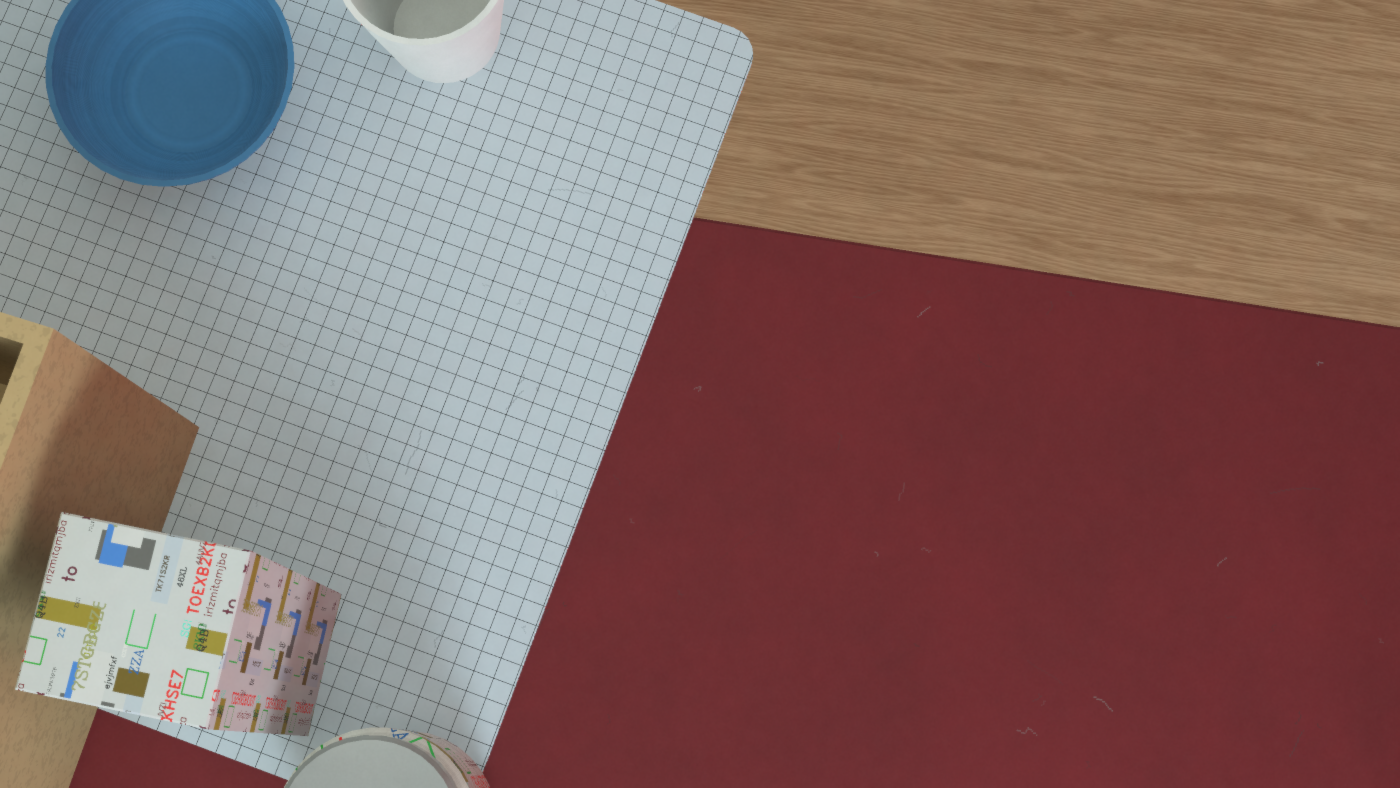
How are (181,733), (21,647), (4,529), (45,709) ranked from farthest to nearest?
(181,733) > (45,709) > (21,647) > (4,529)

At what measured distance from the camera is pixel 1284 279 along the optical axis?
1938 millimetres

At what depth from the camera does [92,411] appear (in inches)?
31.62

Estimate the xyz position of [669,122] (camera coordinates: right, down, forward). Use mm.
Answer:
(-15, -133, 981)

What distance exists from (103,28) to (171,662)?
37.0 centimetres

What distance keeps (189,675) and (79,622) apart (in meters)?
0.046

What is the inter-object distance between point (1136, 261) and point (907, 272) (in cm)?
102.6

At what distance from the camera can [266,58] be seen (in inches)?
38.26

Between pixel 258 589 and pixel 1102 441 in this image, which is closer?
pixel 258 589

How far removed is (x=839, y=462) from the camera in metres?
0.952

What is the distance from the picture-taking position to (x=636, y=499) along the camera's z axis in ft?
3.113

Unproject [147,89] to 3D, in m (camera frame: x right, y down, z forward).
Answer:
(-0.270, -0.149, 0.979)

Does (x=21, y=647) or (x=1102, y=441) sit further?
(x=1102, y=441)

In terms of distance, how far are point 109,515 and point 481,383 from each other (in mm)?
186

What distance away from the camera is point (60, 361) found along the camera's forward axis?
75.3cm

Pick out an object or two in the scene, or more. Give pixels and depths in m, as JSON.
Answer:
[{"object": "box", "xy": [177, 630], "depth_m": 0.740}]

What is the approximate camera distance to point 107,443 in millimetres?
832

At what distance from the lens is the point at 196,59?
38.65 inches
